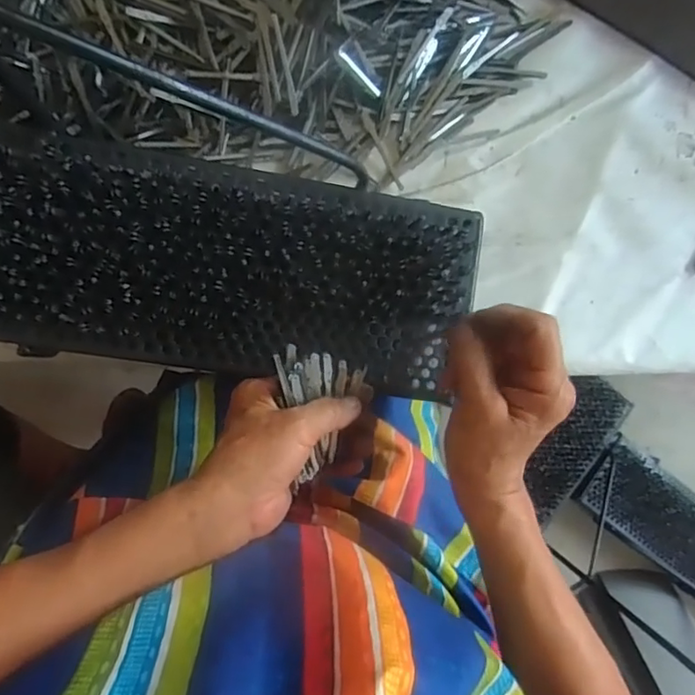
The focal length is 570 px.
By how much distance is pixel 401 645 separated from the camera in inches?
9.76

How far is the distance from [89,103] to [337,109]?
0.606ft

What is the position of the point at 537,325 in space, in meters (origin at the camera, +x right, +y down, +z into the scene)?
(0.110, -0.012, 0.331)

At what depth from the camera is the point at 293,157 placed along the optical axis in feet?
1.560

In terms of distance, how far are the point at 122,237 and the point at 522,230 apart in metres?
0.323

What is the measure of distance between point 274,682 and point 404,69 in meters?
0.444

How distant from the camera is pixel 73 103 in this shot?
1.429 ft

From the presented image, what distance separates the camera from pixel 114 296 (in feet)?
1.247

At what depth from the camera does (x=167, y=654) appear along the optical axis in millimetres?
258

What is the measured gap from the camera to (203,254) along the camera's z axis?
38.9cm

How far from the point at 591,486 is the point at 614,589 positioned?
0.232 meters

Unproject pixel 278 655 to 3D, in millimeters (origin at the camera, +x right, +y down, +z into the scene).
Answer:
(-31, 142, 255)

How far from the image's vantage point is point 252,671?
0.245 meters

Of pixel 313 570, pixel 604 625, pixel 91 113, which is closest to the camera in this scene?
pixel 313 570

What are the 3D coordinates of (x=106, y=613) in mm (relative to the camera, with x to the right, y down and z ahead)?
(-123, 136, 287)

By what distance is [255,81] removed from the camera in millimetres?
452

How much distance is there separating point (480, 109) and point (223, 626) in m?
0.439

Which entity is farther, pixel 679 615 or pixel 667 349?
pixel 679 615

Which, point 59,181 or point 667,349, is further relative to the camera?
point 667,349

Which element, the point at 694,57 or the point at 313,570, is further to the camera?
the point at 694,57

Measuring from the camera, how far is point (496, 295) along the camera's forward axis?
19.65 inches

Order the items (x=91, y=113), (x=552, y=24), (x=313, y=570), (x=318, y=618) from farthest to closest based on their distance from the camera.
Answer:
(x=552, y=24)
(x=91, y=113)
(x=313, y=570)
(x=318, y=618)

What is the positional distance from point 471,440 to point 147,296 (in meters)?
0.229
